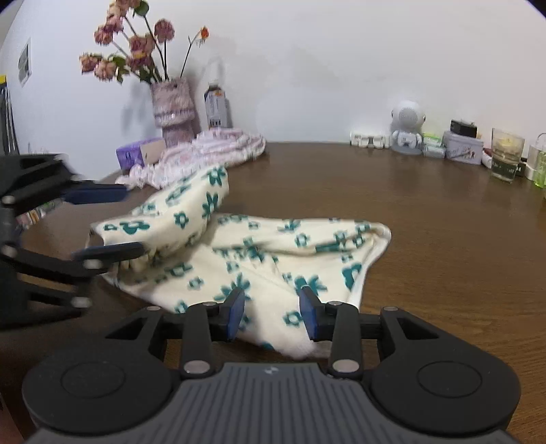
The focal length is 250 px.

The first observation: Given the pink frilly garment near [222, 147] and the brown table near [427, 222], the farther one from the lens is the pink frilly garment.
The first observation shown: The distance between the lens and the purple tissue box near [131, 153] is 61.6 cm.
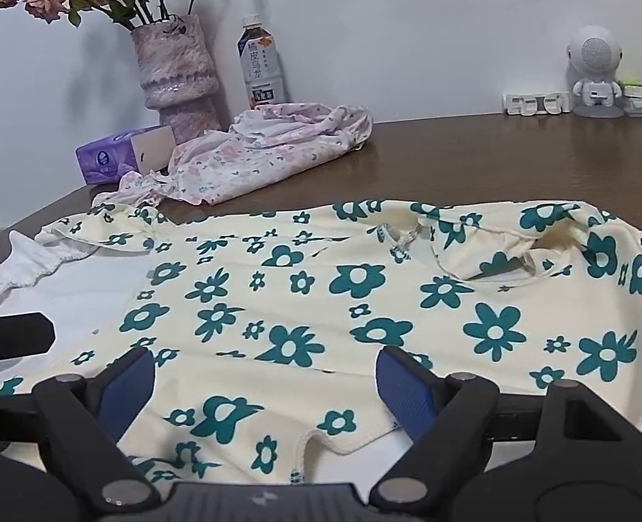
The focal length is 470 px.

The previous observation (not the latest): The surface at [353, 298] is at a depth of 18.6 cm.
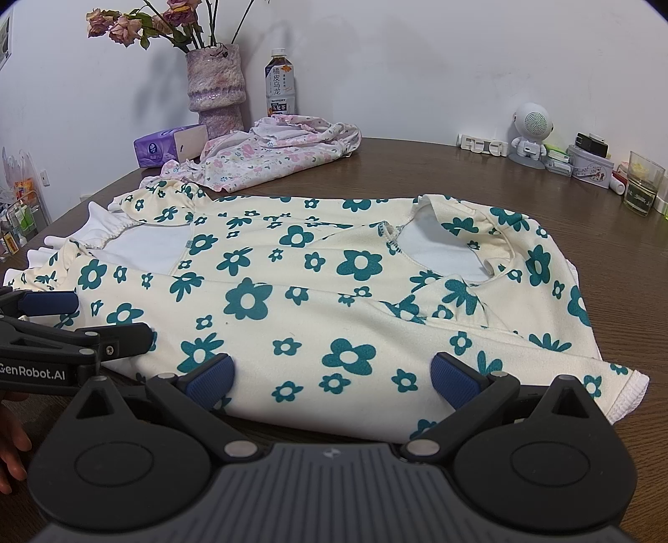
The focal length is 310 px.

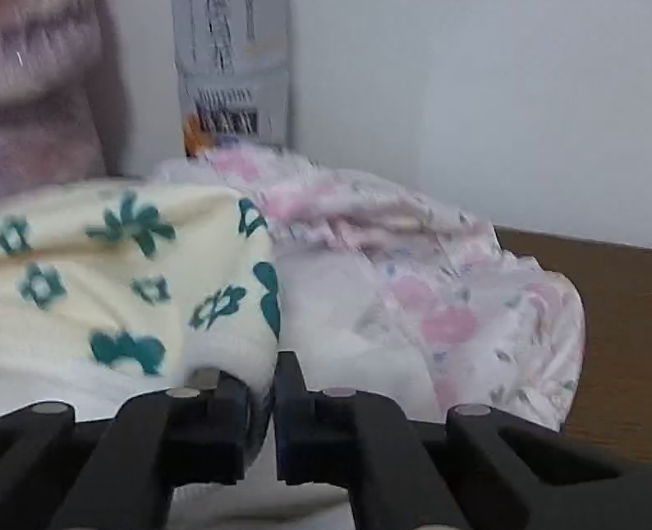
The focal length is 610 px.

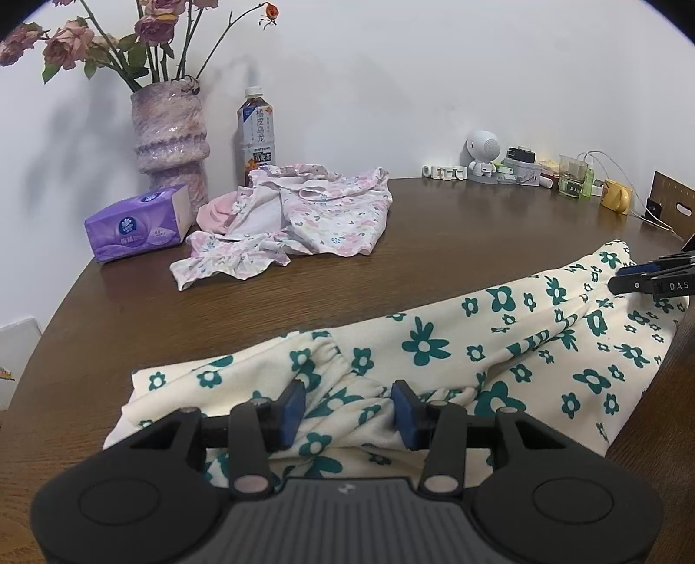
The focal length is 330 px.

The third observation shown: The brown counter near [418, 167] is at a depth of 44.0 cm.
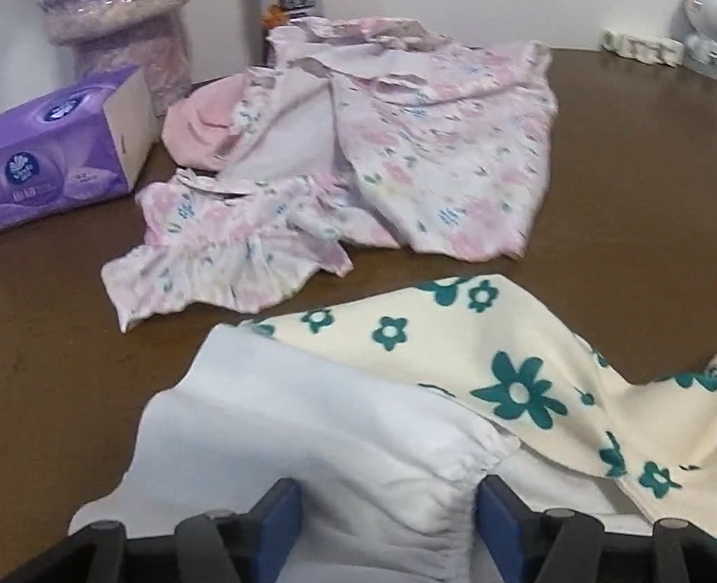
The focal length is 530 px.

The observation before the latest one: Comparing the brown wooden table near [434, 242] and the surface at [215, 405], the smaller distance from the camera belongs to the surface at [215, 405].
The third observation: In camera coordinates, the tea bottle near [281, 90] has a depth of 55.0 cm.
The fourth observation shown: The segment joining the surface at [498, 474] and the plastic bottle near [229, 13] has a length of 25.9 cm.
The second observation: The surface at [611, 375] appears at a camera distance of 16.0 cm.
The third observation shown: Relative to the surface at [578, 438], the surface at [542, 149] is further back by 44.1 cm.
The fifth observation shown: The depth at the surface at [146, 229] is 34.0 cm.
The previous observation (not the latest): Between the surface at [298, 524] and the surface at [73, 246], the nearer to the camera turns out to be the surface at [298, 524].
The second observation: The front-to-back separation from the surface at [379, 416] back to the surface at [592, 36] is 35.6 cm.
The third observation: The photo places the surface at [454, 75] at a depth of 50.3 cm.
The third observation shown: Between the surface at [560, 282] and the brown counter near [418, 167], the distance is 32.3 cm.
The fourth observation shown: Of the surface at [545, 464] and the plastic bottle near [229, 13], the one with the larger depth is the plastic bottle near [229, 13].
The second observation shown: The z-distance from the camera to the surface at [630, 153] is 41.4 cm.
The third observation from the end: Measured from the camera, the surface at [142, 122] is 40.5 cm away.
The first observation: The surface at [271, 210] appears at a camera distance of 33.6 cm.
